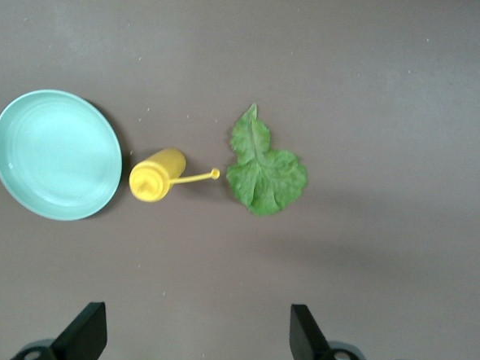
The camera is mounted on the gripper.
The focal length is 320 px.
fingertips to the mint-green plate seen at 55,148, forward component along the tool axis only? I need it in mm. 343 mm
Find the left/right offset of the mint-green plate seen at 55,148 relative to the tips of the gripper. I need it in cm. 24.7 cm to the left
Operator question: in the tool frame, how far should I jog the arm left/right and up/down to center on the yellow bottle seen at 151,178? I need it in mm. 65 mm to the left, 58 mm up
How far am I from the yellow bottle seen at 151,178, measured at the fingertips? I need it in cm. 21.2 cm
